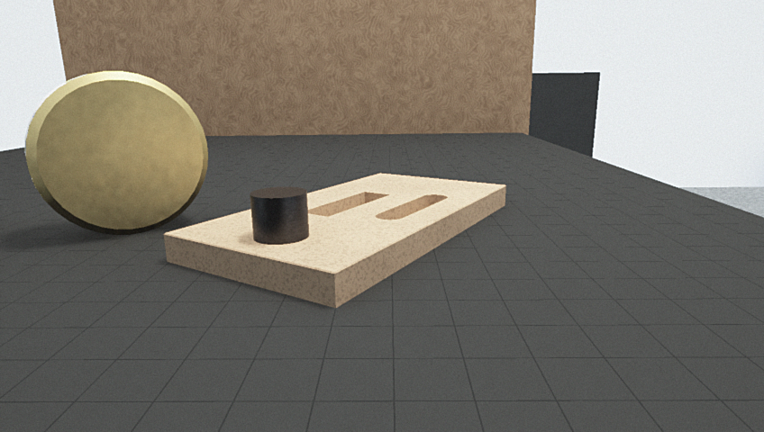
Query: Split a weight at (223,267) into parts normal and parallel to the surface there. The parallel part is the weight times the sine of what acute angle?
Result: About 90 deg
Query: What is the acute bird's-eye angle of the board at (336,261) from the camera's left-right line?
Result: About 58 deg
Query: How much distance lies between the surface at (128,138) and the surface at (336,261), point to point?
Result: About 14.5 cm
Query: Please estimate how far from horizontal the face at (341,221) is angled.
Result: About 0 deg
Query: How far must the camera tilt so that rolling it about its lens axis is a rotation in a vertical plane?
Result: About 15 deg
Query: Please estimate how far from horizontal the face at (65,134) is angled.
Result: About 90 deg
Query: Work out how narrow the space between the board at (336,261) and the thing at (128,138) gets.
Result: About 3.9 cm
